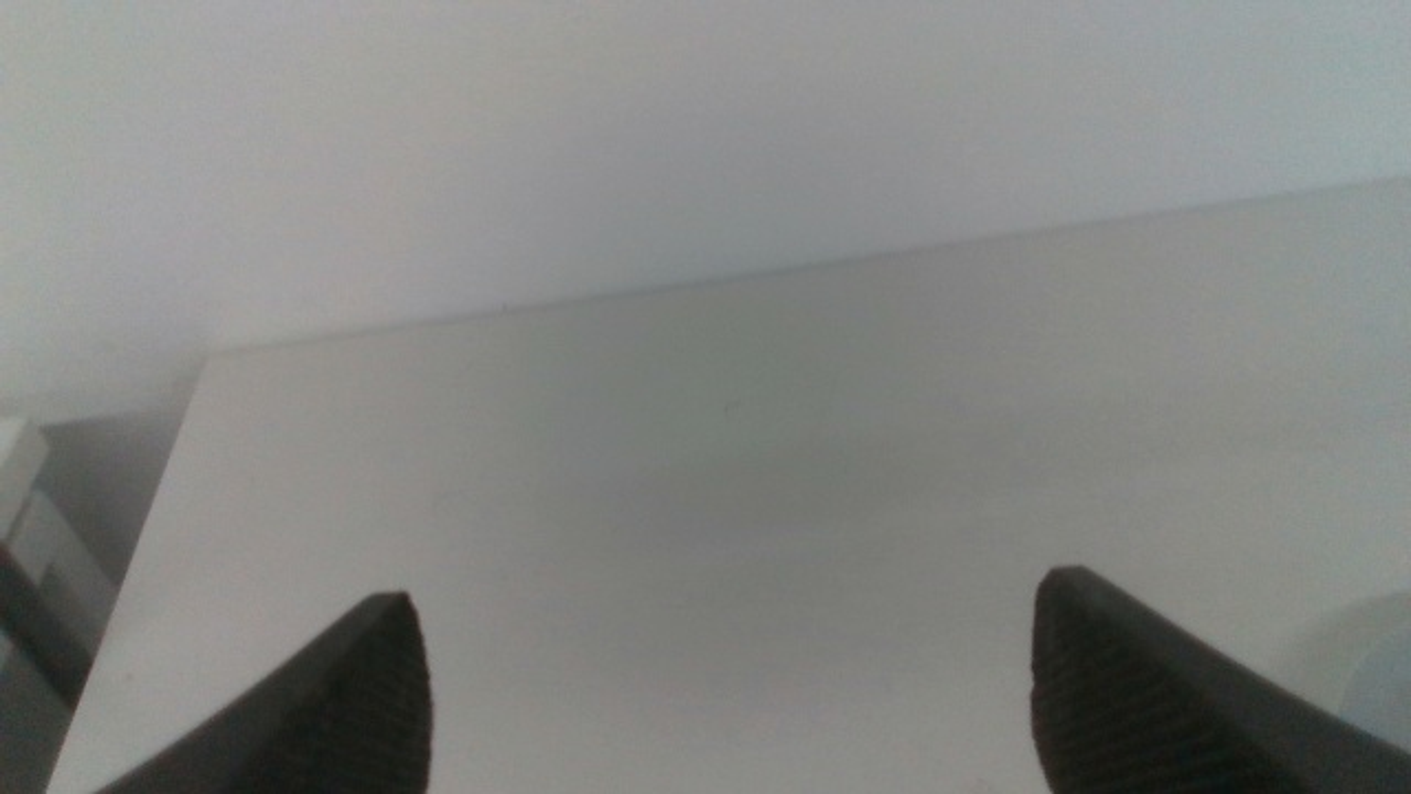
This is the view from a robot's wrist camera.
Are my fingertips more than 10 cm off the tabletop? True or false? True
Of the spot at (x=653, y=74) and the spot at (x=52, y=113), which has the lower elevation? spot at (x=653, y=74)
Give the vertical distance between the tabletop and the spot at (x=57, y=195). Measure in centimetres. 10.4
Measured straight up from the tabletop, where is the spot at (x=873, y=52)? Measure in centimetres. 12.0
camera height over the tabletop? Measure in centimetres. 32.6
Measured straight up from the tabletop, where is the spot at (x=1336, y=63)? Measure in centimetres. 8.0
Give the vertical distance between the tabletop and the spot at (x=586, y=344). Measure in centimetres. 0.0
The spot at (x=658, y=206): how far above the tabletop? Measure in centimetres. 5.1
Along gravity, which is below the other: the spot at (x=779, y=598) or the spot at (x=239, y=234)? spot at (x=779, y=598)
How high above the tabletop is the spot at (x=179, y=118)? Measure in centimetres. 13.4
